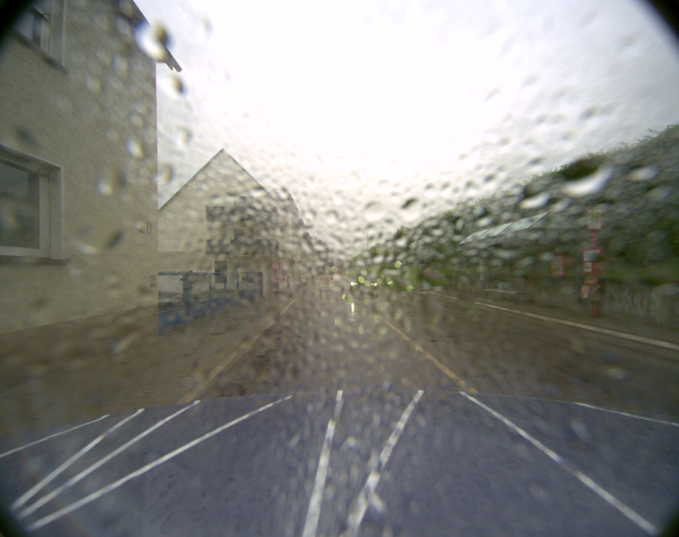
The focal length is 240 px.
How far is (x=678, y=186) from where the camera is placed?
6.52 meters

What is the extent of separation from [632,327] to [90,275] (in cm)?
1150

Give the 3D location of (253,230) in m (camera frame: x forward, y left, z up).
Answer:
(21.56, 7.84, 3.71)

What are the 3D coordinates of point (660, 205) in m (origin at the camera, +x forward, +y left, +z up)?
(6.92, -9.27, 1.90)

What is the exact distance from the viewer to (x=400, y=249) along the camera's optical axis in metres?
29.9

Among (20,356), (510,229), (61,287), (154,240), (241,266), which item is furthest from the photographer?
(241,266)

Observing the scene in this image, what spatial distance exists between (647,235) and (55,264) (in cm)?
1387

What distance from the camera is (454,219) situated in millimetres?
16420

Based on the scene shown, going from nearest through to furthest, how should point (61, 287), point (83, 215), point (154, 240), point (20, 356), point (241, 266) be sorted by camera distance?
1. point (20, 356)
2. point (61, 287)
3. point (83, 215)
4. point (154, 240)
5. point (241, 266)

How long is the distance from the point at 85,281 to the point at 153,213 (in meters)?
2.16

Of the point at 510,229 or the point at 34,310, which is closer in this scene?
the point at 34,310

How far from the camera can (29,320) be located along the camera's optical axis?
316cm

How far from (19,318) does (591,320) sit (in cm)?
1184

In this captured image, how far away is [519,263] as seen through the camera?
1215 cm

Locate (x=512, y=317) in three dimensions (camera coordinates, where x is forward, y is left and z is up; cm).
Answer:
(761, -548, -147)

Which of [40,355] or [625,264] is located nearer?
[40,355]

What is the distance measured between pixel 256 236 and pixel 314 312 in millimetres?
14578

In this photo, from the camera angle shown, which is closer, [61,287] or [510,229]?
[61,287]

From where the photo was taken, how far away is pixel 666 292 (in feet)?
17.2

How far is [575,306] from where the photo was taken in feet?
25.3

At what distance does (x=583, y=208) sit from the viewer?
28.4 feet

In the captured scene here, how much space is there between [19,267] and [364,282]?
1326 cm

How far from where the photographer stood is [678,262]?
6722 millimetres
